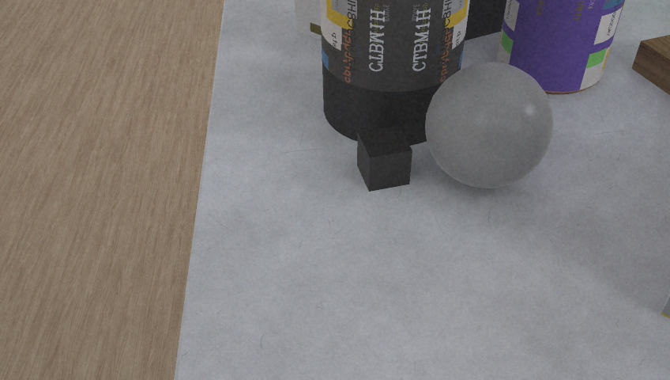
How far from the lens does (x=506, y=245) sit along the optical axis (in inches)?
12.61

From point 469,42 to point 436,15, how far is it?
6.41 inches

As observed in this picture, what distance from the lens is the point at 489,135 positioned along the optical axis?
1.013 ft

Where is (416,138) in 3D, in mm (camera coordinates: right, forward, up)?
(51, 384, 32)

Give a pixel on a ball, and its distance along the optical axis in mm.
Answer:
[489,125], 308 mm

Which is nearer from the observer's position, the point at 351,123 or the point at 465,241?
the point at 465,241

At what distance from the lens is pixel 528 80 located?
1.046 feet

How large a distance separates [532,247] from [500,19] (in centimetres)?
23.8

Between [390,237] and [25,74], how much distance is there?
2.266 m

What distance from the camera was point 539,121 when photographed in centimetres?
31.2

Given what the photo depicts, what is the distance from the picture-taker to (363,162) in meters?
0.355

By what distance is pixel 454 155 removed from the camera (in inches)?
12.67

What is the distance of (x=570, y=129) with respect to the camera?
0.396 m

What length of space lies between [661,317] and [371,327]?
0.134 m

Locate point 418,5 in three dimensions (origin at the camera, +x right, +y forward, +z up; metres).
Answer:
(0.044, 0.325, 0.097)

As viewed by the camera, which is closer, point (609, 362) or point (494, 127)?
point (609, 362)

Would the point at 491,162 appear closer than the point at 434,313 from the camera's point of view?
No

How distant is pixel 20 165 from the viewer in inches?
72.06
